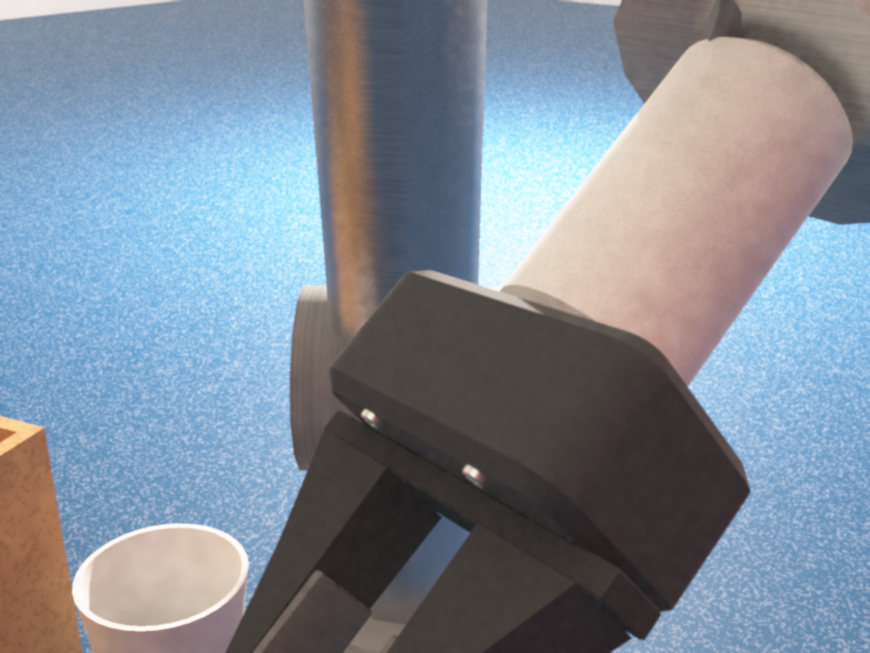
> How far away does the surface at 24,125 sit from the point where this was shot? Answer in a sentence.
It's about 76.0 inches away.
> Is it the case that the surface at 84,638 lies farther from the camera than the surface at 100,603? (Y/N)
Y
> If you measured straight from the surface at 24,125 to the surface at 224,241 with a ruler, what would you get? Tell me briefly.
Around 32.3 inches.
> Given the surface at 212,523 and the surface at 176,549, return the one farther from the camera. Answer in a sentence.
I think the surface at 212,523.
> how about the surface at 298,650, is it farther than 12 inches from the camera
(Y/N)
N
